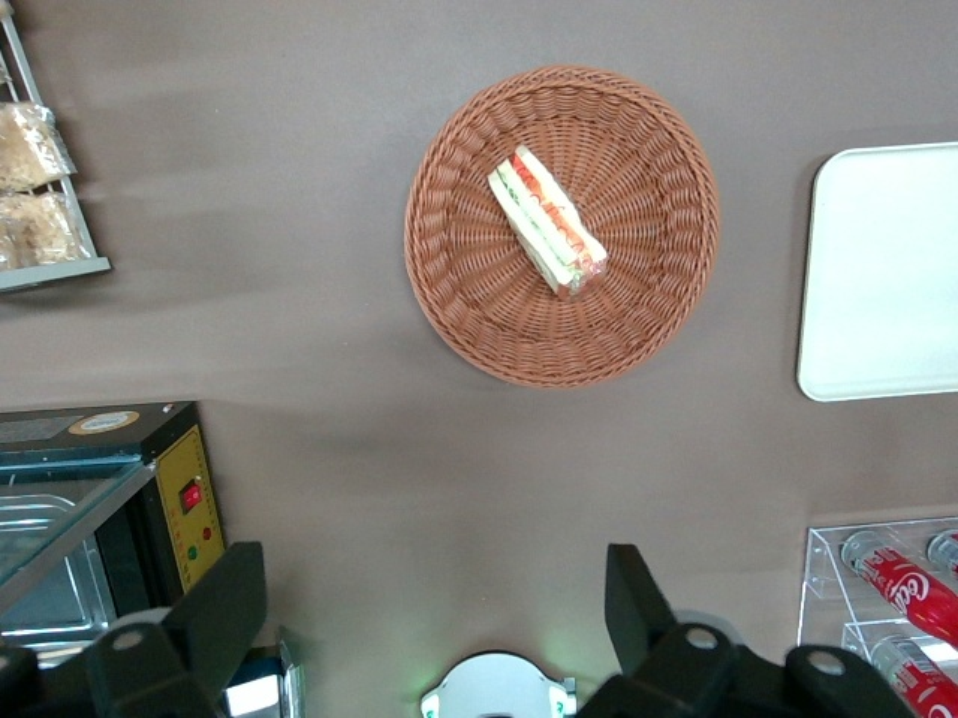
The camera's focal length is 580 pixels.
Which way and how far, horizontally and vertically, to line the fingers up with the sandwich at 548,222?
[A] 7.0 centimeters to the right and 11.9 centimeters up
[B] 7.0 centimeters to the left and 11.9 centimeters up
[C] 7.0 centimeters to the right and 11.9 centimeters down
[D] 7.0 centimeters to the left and 11.9 centimeters down

A

Camera distance of the sandwich at 548,222?
[A] 49.4 centimeters
[B] 93.6 centimeters

A

